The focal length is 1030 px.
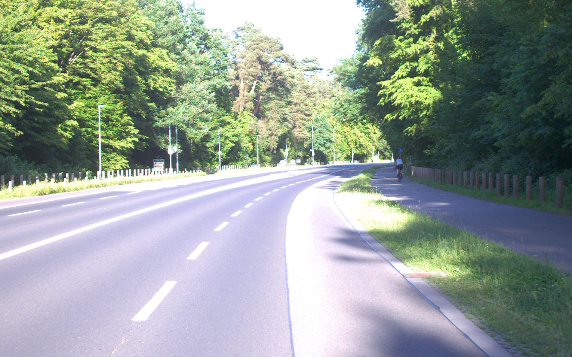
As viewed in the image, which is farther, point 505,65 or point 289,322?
point 505,65

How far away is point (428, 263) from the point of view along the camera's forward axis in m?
15.3

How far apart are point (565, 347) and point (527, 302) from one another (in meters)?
2.38

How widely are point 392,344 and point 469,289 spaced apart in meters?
3.58

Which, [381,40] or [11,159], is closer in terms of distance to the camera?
[11,159]

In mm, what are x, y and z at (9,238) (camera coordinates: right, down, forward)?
(-5314, 1145, 19820)

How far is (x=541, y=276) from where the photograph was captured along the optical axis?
12695mm

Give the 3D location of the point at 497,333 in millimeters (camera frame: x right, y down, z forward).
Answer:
(1912, 1392, 9307)

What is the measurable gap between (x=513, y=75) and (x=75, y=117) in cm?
3277

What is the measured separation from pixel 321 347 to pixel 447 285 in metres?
4.53

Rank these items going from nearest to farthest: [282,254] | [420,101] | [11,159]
[282,254] < [11,159] < [420,101]

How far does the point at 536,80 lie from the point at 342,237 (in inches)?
664

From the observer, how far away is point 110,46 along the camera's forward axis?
79.0 m

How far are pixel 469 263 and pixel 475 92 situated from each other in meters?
31.7

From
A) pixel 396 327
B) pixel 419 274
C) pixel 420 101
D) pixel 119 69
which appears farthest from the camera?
pixel 119 69

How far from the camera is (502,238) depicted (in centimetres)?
1946

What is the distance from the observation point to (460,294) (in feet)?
38.7

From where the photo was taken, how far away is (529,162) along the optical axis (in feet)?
118

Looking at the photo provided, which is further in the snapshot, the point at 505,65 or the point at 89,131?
the point at 89,131

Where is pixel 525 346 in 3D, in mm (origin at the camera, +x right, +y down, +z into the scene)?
(2005, 1397, 8634)

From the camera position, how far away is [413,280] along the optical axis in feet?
44.2

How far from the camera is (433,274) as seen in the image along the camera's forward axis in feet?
46.6

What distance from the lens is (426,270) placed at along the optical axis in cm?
1455
